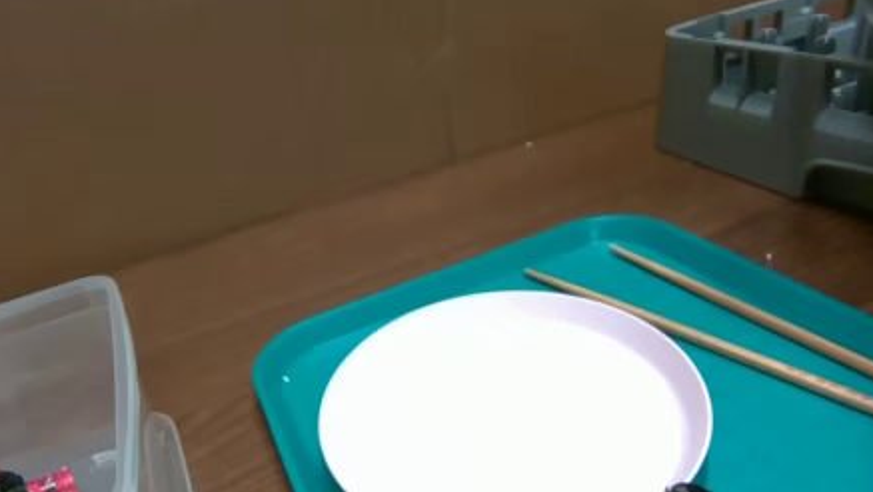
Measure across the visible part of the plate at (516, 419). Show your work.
Actual span ≈ 17.9 cm
Edge pixels: (321, 414), (708, 441)
Span in the image = √((708 - 321)² + (441 - 414)²) = 388 px
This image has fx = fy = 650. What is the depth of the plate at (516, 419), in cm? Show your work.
Depth = focal length × actual span / span in the image = 650 × 17.9 / 388 = 30.0 cm
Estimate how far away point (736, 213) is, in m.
0.48
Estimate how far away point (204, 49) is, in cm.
54.3
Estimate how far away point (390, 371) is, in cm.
37.2
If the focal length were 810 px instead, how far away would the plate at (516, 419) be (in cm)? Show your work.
Depth = focal length × actual span / span in the image = 810 × 17.9 / 388 = 37.4 cm
